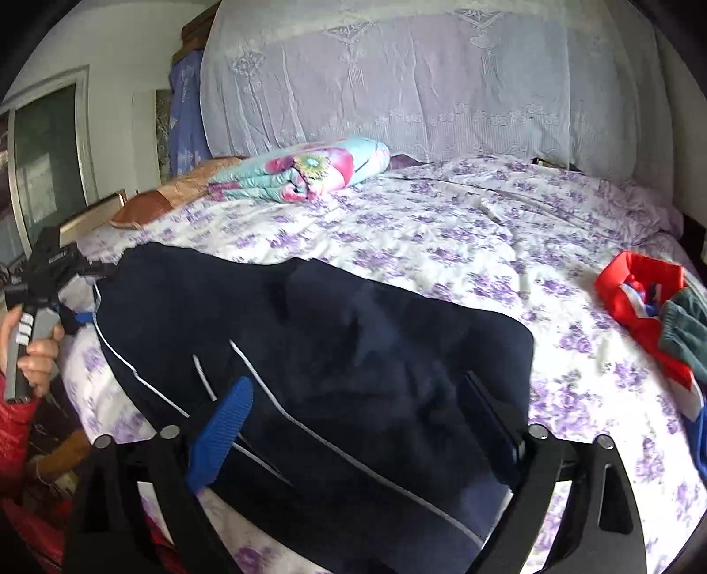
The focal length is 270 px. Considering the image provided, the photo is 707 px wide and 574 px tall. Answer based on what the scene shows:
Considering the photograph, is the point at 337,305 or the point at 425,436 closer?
the point at 425,436

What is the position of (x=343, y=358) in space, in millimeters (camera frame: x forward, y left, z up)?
(192, 8, -41)

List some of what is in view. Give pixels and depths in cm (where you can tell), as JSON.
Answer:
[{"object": "floral bed", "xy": [442, 238], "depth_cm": 40.4}, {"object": "jacket", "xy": [635, 291]}]

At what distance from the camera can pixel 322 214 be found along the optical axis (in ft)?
1.71

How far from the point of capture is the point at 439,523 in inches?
3.86

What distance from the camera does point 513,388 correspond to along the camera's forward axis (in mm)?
148

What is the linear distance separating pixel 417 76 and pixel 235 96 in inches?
29.46

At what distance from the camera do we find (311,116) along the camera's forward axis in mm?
829

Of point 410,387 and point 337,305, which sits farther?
point 337,305

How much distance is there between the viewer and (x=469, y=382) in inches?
3.80

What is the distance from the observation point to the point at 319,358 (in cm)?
19.5

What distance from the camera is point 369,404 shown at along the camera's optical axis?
0.16 metres

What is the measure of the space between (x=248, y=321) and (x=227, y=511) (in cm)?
16.3

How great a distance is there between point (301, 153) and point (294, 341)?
0.54 metres

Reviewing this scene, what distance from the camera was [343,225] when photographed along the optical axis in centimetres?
46.9

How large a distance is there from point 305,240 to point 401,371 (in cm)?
30.5

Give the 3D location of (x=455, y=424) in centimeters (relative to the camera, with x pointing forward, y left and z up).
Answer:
(14.2, -6.0, -7.2)

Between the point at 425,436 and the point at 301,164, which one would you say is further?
the point at 301,164
